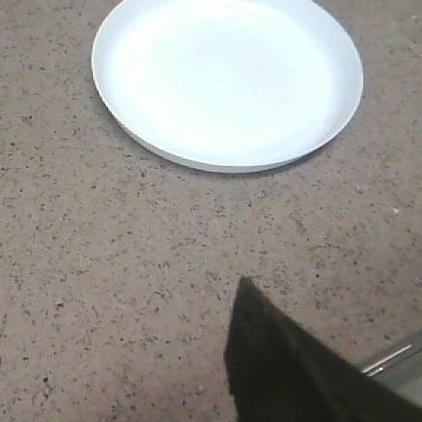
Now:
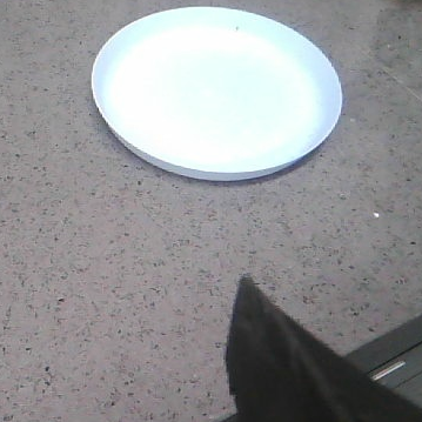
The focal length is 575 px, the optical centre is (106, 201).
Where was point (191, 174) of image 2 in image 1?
[198, 166]
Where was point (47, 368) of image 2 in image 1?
[46, 379]
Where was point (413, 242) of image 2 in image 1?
out of view
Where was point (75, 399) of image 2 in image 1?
[75, 414]
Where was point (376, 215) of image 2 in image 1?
[396, 211]
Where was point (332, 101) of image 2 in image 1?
[351, 82]
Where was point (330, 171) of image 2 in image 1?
[348, 161]
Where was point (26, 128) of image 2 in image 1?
[21, 113]
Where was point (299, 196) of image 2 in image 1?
[313, 189]
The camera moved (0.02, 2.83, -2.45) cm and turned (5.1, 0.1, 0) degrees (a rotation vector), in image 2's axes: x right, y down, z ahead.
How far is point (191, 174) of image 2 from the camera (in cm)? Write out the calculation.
Match in image 1: (198, 166)
Lens distortion: small
Corrected for the turn = (198, 166) rotated by (-5.1, -0.1, 0) degrees = (197, 217)
Shift in y = 217 - 174 = 43 px
Pixels from centre = 217 - 201 = 16 px
Depth = (focal length * move down - pixels from centre * move ahead) / shift = (575 * 2.83 - 16 * (-2.45)) / 43 = (1627.25 - (-39.2)) / 43 = 1666.45 / 43 = 38.8 cm
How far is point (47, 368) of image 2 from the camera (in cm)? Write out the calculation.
Match in image 1: (46, 379)
Lens distortion: small
Corrected for the turn = (46, 379) rotated by (-5.1, -0.1, 0) degrees = (43, 437)
Shift in y = 437 - 368 = 69 px
Pixels from centre = 437 - 201 = 236 px
Depth = (focal length * move down - pixels from centre * move ahead) / shift = (575 * 2.83 - 236 * (-2.45)) / 69 = (1627.25 - (-578.2)) / 69 = 2205.45 / 69 = 32.0 cm
